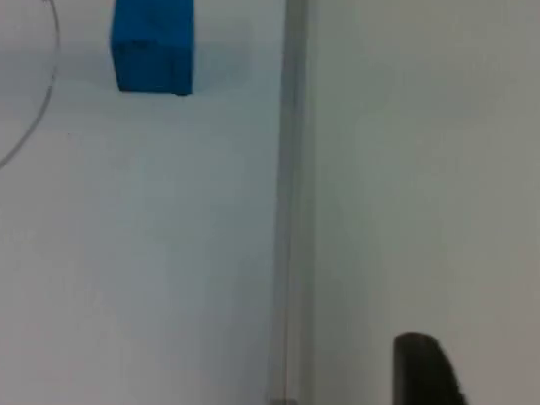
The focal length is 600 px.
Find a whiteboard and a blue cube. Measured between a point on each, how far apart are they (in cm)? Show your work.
Whiteboard: at (123, 235), depth ≈ 36.5 cm
Blue cube: at (152, 42), depth ≈ 37.1 cm
Difference in the image plane ≈ 11.9 cm
Depth difference = 37.1 - 36.5 = 0.6 cm
Total distance = √(difference in the image plane² + depth difference²) = √(11.9² + 0.6²) = 11.9 cm
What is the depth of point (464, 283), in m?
0.372
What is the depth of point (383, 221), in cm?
38.6
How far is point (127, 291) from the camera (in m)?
0.350
